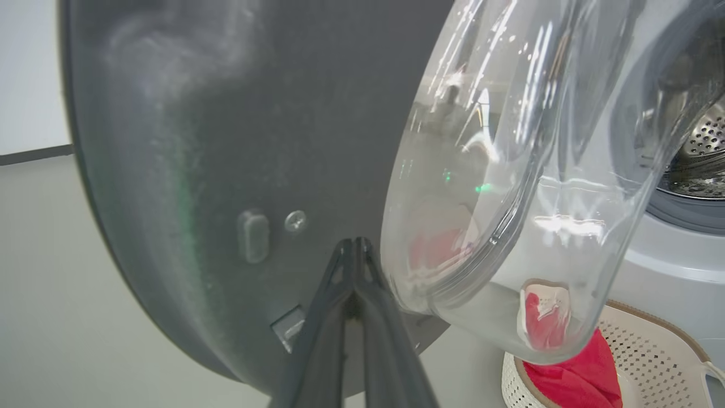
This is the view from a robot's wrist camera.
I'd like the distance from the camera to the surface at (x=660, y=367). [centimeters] 42.2cm
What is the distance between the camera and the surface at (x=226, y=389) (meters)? 0.473m
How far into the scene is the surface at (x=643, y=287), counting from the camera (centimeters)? 42.1cm
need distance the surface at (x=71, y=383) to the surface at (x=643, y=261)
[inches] 37.6in
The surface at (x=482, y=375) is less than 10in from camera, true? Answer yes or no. no
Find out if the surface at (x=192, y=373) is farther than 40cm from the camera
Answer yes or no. yes
